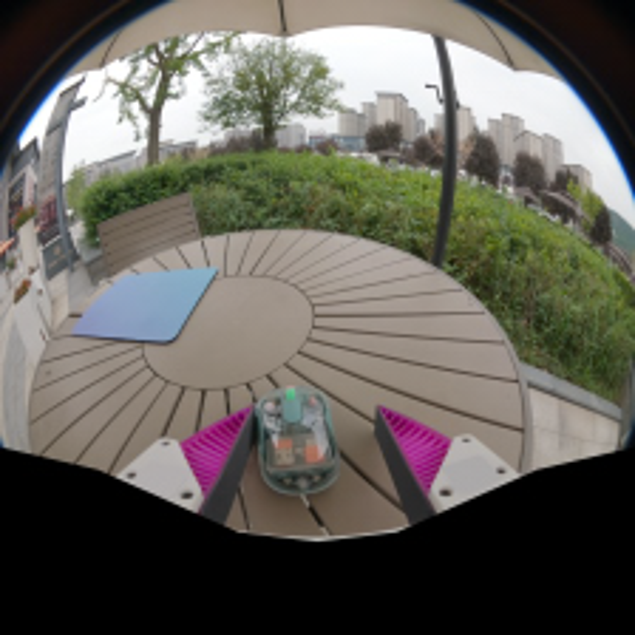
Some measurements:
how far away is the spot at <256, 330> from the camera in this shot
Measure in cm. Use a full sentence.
Seen from the camera, the spot at <256, 330> lies at a depth of 30.0 cm.
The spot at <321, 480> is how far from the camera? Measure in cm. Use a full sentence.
The spot at <321, 480> has a depth from the camera of 14.7 cm.
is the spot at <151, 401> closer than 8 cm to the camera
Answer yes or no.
no
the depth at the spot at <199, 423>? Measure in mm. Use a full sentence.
The spot at <199, 423> has a depth from the camera of 197 mm.
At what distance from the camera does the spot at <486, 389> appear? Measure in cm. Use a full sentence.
The distance between the lens and the spot at <486, 389> is 21.6 cm.
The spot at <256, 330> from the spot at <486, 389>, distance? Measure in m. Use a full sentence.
The 3D distance between the spot at <256, 330> and the spot at <486, 389> comes to 0.280 m.
